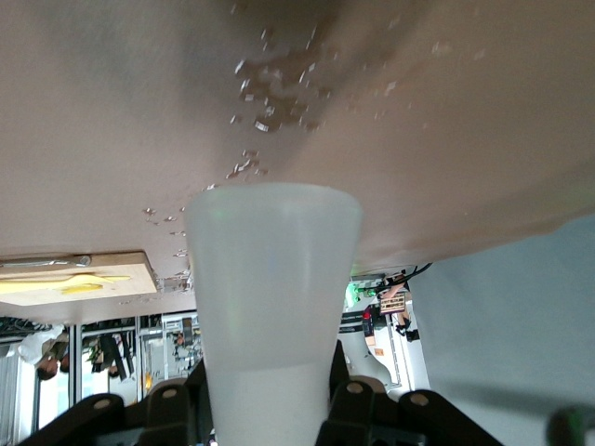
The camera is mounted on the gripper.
Determine whether pixel x=399, y=123 or the sauce @ x=270, y=288 is closer to the camera. Answer in a sentence.
In this photo, of pixel x=399, y=123 and the sauce @ x=270, y=288, the one closer to the camera is the sauce @ x=270, y=288.
Distance of pixel x=510, y=187 from the lens? Roughly is fine. Tell me briefly.
Measured from the camera, pixel x=510, y=187 is 42cm away.
What's the z-distance of pixel x=490, y=55 from the camera? Roughly is fine. Tell me briefly.
In camera coordinates, pixel x=490, y=55 has a depth of 18cm.
